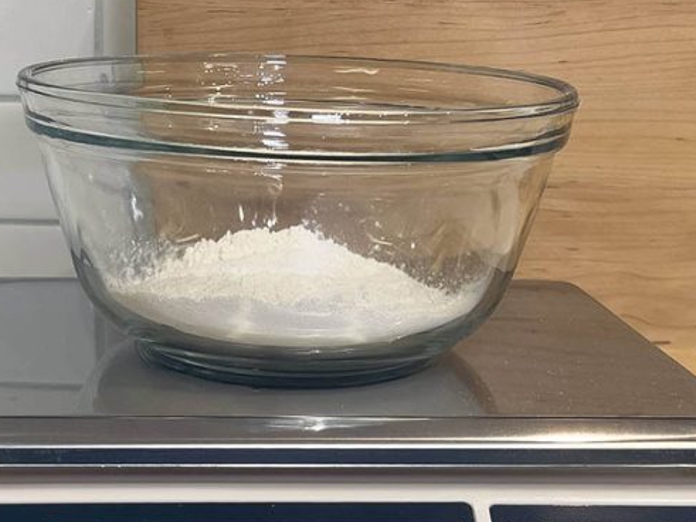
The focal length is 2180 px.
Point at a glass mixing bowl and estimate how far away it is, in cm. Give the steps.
Position in the image: (292, 202)
Edge pixels: (53, 197), (532, 210)
Size in the image = √((532 − 53)² + (210 − 197)²) = 479 px
Physical size ≈ 17.9 cm
Distance from the camera = focal length × physical size ÷ size in the image = 2180 × 17.9 ÷ 479 = 81.5 cm
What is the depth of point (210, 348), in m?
0.820
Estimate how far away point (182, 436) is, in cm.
76.8
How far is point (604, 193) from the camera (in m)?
1.093
